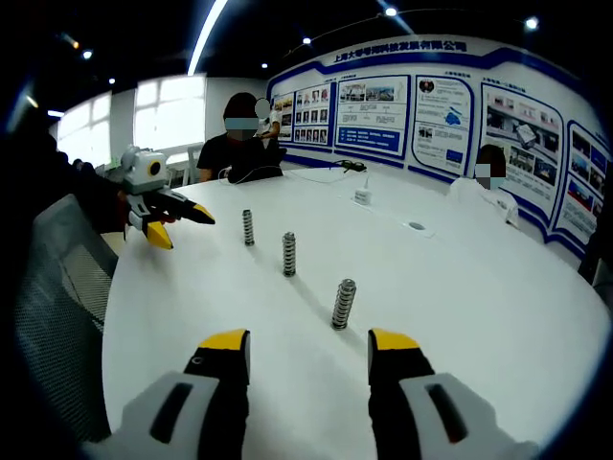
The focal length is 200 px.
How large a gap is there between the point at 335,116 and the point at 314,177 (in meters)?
2.412

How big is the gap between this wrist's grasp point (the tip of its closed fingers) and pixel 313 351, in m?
0.054

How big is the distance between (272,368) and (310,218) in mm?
325

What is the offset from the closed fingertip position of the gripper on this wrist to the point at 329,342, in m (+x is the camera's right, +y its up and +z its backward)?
(0.014, -0.036, -0.045)

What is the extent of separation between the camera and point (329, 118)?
273.1 centimetres

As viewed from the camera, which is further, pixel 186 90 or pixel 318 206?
pixel 186 90

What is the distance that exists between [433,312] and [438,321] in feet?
0.047

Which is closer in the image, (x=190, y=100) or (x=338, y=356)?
(x=338, y=356)

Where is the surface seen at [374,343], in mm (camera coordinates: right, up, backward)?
(32, -52, -86)

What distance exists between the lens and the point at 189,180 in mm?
1781

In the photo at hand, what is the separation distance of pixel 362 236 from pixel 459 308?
0.216 metres

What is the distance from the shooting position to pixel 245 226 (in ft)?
0.997

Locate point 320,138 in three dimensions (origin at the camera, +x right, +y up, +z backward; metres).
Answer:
(0.173, 1.618, -3.029)

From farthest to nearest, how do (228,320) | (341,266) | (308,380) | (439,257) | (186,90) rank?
1. (186,90)
2. (439,257)
3. (341,266)
4. (228,320)
5. (308,380)

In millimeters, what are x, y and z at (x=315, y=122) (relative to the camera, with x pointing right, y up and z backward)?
(97, 1928, -2995)

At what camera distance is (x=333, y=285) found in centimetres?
24.5

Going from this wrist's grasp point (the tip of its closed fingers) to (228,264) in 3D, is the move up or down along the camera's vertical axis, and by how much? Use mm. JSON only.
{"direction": "up", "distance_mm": 23}

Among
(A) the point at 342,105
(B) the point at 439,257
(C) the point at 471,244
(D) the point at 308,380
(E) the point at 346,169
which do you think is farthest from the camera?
(A) the point at 342,105

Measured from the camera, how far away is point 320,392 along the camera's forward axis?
0.125 m

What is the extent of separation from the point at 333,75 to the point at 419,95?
148.4 centimetres

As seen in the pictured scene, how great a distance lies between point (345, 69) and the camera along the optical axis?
2139 mm

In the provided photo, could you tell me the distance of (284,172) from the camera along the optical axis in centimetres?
90.1

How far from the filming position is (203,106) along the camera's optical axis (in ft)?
10.943

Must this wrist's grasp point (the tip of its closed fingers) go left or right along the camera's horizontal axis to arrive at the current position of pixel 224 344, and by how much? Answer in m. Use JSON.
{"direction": "left", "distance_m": 0.046}

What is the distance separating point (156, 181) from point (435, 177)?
88.54 inches

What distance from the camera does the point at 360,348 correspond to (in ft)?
0.537

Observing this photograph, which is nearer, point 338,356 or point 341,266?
point 338,356
